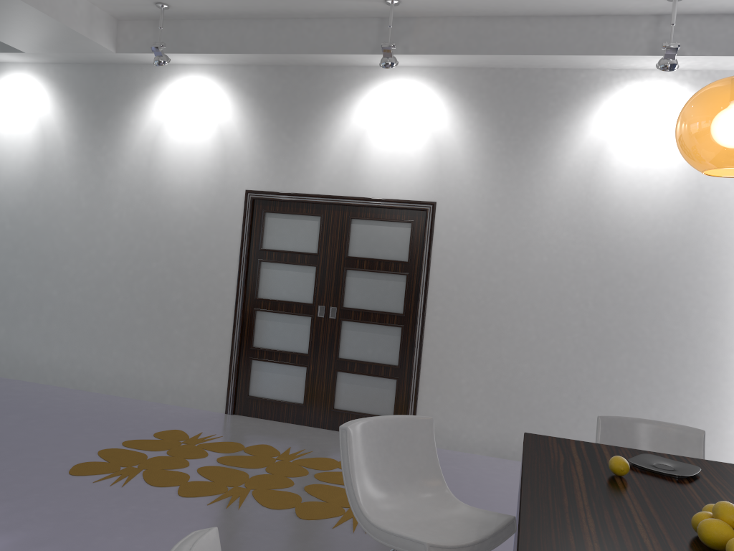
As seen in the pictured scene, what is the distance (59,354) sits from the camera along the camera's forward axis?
6.30m

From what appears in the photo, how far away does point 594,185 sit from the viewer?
506cm

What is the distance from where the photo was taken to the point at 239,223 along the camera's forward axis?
5830mm

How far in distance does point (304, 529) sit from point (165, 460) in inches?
54.6

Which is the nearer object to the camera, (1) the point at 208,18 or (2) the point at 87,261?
(1) the point at 208,18

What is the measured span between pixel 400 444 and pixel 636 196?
10.7ft

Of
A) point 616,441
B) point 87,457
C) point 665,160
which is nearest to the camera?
point 616,441

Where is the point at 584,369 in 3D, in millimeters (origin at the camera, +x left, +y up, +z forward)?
(-1730, -744, 5056)

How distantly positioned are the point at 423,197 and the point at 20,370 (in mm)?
4409

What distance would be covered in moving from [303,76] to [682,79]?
10.2ft

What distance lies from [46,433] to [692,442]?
14.1ft

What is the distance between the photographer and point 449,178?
535 cm

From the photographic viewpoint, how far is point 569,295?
5.09m

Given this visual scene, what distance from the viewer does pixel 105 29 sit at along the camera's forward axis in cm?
568

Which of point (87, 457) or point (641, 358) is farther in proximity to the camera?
point (641, 358)

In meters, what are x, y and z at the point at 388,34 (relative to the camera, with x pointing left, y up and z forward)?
(-0.17, 1.97, 5.19)

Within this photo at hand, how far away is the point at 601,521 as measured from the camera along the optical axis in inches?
71.2

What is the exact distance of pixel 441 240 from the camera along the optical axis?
536 cm

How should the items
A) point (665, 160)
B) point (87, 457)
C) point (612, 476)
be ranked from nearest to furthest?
point (612, 476) < point (87, 457) < point (665, 160)

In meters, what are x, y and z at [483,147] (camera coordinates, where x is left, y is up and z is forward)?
(-0.97, 1.06, 5.28)

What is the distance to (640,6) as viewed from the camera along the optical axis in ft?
15.0

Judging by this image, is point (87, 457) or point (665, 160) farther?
point (665, 160)

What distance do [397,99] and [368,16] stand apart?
0.70m
